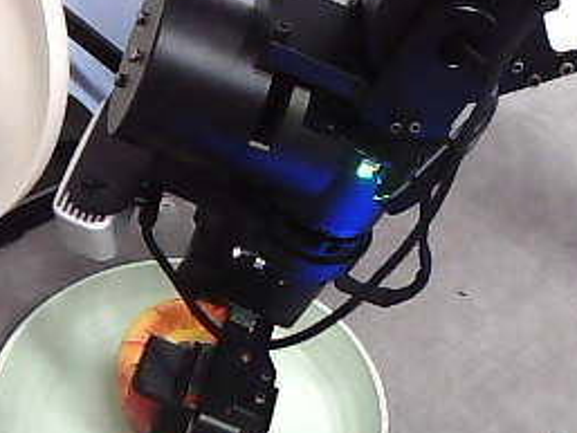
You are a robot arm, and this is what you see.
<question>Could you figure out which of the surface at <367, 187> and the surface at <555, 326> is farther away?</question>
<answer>surface at <555, 326></answer>
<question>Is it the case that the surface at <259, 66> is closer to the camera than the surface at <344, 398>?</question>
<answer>yes</answer>
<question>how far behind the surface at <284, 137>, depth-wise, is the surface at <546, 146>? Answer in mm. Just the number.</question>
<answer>402</answer>
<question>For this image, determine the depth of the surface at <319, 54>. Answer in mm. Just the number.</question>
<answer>359</answer>
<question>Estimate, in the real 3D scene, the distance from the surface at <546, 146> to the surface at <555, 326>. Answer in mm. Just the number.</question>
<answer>185</answer>
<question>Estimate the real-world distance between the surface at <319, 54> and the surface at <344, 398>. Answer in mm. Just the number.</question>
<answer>257</answer>
